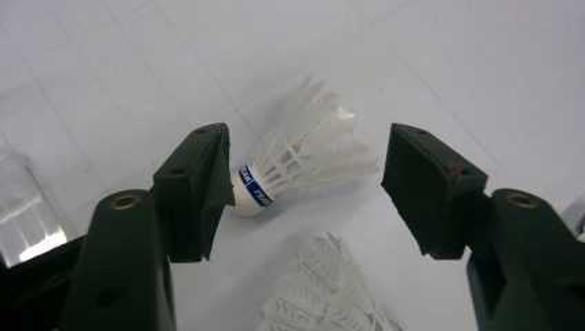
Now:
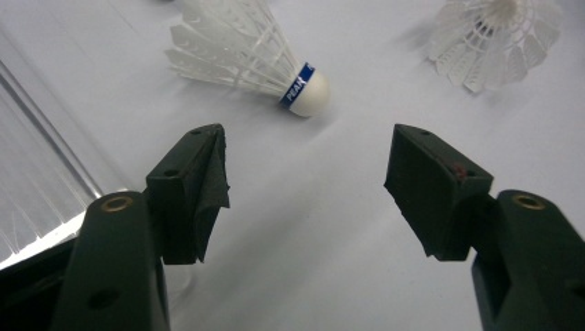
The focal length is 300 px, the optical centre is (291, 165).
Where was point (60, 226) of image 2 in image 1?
out of view
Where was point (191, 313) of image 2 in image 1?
out of view
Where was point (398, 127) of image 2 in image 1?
on the gripper
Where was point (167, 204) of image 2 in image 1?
on the gripper
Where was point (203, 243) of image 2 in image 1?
on the gripper
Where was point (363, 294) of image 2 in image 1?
out of view
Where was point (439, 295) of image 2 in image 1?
out of view
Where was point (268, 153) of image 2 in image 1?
out of view
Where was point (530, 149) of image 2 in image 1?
out of view
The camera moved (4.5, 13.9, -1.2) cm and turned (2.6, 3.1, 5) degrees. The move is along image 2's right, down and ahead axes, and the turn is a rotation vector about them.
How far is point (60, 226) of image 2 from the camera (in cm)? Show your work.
Same point in image 1: out of view, so can't triangulate
Depth ~ 13.4 cm
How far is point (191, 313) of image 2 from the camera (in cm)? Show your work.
Same point in image 1: out of view, so can't triangulate
Depth ~ 13.1 cm
